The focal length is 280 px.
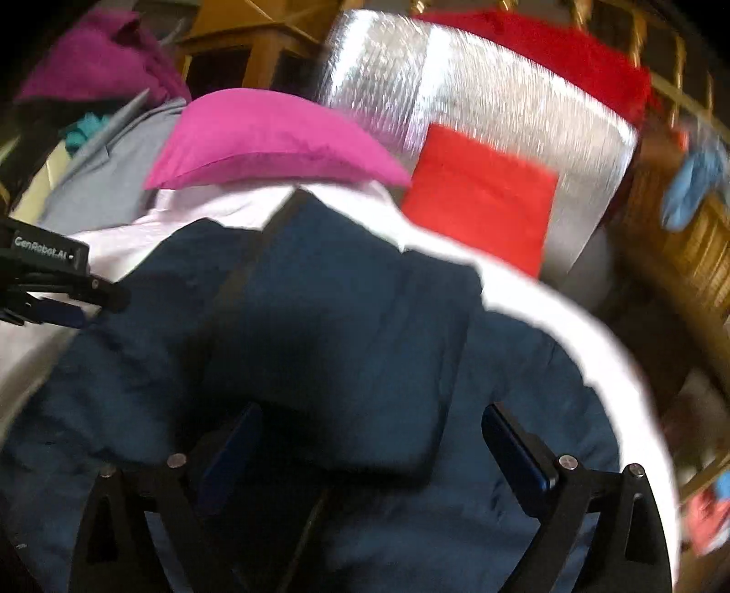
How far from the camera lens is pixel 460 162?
0.58 metres

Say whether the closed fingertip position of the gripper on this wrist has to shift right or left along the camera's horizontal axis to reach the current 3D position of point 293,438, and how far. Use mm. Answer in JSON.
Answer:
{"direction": "left", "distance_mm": 39}

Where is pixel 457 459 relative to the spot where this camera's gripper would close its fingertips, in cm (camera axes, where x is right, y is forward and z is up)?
(4.9, 1.1, -4.2)

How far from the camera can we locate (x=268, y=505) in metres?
0.10

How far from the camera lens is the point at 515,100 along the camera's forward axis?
1.661 feet

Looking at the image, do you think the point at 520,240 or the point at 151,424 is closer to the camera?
the point at 151,424

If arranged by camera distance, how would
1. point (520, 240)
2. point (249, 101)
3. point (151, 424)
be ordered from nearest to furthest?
point (151, 424) < point (249, 101) < point (520, 240)

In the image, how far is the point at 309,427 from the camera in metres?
0.13

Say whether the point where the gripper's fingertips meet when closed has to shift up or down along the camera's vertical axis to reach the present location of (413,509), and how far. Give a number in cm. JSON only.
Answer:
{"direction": "down", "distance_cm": 5.5}

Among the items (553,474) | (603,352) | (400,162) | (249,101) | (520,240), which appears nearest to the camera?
(553,474)

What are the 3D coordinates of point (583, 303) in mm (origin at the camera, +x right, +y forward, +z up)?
(754, 779, 63)

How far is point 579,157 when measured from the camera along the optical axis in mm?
527

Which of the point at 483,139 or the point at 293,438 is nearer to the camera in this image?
the point at 293,438

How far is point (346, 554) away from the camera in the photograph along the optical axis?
0.09 m

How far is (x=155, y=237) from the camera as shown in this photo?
0.787 ft

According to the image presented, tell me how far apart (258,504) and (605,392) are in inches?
16.42

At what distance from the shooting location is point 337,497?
0.381 feet

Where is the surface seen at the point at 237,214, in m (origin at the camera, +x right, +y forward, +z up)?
(-0.190, 0.354, 0.154)

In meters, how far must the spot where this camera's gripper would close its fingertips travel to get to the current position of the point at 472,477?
0.08

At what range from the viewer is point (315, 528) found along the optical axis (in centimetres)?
10.2

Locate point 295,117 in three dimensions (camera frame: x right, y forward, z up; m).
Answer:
(-0.098, 0.291, 0.271)

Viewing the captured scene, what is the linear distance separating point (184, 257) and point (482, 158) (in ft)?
2.23

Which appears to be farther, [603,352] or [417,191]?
[417,191]

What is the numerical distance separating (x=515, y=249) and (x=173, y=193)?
681mm

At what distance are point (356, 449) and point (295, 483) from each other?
0.04 meters

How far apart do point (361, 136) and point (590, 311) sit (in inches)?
37.49

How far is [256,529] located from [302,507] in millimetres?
25
